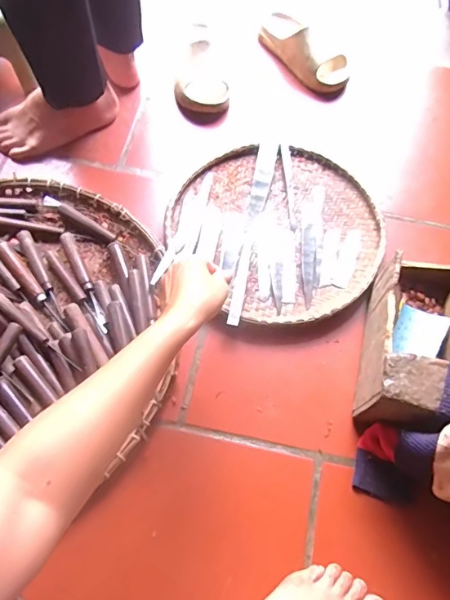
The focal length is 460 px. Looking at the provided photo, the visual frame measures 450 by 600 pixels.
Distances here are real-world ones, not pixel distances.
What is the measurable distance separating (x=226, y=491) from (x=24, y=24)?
2.235 ft

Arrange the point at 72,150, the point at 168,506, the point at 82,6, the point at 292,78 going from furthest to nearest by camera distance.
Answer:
the point at 292,78 → the point at 72,150 → the point at 82,6 → the point at 168,506

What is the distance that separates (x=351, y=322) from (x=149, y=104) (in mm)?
541

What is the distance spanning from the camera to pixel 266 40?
893mm

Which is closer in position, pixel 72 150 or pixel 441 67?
pixel 72 150

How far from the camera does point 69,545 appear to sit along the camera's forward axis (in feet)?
1.758

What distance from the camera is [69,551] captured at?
533 mm

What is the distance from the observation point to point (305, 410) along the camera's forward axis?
0.620m

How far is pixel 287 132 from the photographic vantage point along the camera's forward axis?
82.8cm

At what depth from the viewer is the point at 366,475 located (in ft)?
1.897

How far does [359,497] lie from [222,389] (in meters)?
0.218

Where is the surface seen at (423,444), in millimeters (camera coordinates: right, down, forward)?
(209, 152, 486)

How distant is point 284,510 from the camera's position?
22.14 inches

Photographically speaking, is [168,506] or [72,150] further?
[72,150]

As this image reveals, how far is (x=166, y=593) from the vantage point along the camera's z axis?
20.66 inches

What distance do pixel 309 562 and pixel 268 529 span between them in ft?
0.192

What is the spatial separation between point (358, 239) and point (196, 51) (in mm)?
432

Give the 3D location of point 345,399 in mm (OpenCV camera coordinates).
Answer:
(162, 135, 625)

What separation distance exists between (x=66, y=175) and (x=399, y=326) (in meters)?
0.589

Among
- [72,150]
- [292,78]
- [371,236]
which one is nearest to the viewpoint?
[371,236]

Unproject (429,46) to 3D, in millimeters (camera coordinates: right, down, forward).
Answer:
(418, -520, 946)

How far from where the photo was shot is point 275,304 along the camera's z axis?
68.2 centimetres

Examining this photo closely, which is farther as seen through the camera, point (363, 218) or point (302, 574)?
point (363, 218)
